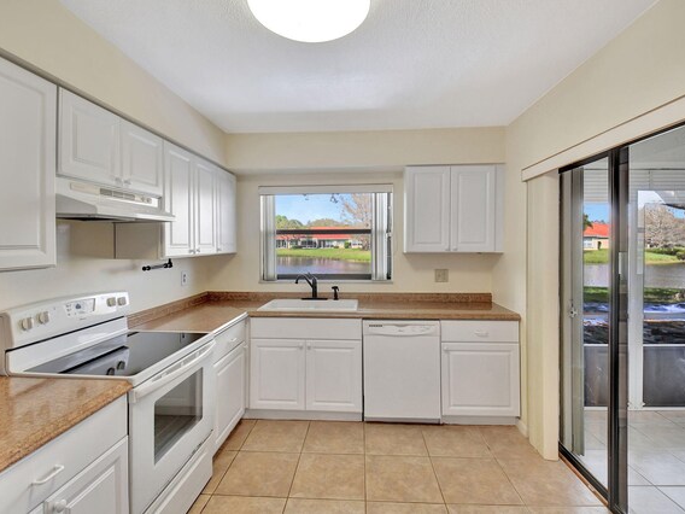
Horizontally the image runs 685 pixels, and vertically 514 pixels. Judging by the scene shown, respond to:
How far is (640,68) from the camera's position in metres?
1.47

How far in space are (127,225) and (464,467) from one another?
2.57 meters

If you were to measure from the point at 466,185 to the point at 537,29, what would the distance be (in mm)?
1390

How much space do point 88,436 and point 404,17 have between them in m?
2.02

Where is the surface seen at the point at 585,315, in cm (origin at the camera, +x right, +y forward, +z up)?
(146, 207, -35)

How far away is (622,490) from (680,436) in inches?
17.3

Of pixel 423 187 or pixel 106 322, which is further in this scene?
pixel 423 187

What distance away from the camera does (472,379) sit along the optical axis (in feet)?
8.60

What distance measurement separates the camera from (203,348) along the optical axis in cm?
199

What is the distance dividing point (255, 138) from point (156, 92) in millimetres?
1031

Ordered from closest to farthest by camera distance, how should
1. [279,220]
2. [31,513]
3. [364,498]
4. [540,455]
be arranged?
[31,513], [364,498], [540,455], [279,220]

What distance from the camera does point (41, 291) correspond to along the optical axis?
65.1 inches

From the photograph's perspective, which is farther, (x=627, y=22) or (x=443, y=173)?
(x=443, y=173)

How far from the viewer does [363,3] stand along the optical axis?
1.26m

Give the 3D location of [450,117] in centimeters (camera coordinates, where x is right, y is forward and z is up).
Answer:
(83, 266, 107)

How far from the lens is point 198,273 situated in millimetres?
3169

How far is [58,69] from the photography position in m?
1.42

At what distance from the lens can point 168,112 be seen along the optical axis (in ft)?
7.11

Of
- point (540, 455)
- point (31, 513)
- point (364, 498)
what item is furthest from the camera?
point (540, 455)

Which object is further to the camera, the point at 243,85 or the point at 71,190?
the point at 243,85

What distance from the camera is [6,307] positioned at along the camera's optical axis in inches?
58.7

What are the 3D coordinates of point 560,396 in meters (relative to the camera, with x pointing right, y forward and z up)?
(1.45, 2.30, -0.93)

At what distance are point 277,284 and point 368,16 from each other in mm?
2357
